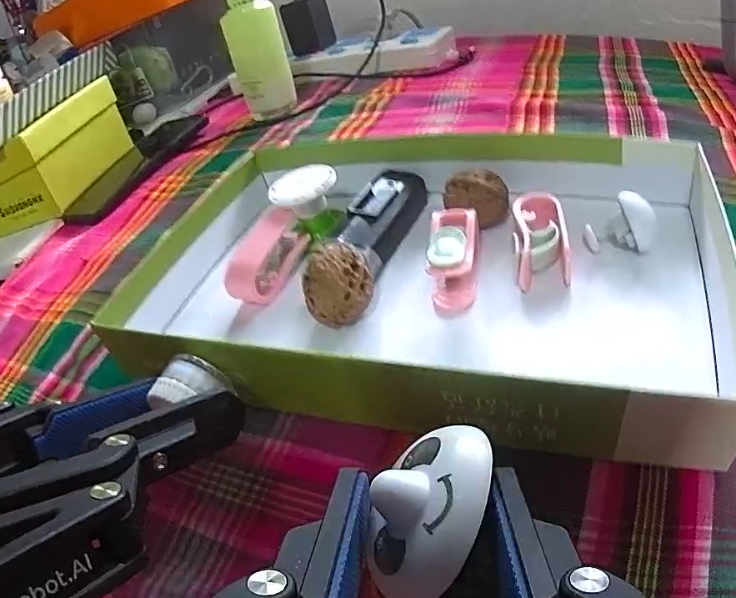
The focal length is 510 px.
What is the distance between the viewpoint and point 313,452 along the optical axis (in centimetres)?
16.8

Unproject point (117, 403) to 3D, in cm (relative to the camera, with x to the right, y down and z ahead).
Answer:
(-8.5, 3.2, 15.5)

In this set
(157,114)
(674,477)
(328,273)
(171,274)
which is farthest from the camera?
(157,114)

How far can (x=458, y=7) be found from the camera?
58.9cm

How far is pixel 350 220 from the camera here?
0.23 m

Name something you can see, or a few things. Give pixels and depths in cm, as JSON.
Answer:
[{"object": "grey-white panda-face hook", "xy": [429, 522], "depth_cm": 9.9}, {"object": "box", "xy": [675, 422], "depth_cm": 11.3}]

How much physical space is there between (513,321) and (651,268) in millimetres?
66

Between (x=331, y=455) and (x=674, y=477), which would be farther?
(x=331, y=455)

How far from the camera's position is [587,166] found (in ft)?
0.73

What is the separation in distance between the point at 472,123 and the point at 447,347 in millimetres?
205

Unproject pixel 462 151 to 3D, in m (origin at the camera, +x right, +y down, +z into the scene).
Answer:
(0.045, -0.074, 0.245)

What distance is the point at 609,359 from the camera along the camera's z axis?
163 millimetres

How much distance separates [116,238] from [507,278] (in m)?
0.29

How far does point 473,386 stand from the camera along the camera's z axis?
0.13 metres

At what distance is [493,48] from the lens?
484 millimetres

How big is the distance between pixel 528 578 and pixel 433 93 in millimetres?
386

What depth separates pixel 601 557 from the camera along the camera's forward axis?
0.12 metres

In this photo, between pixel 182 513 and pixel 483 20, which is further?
pixel 483 20
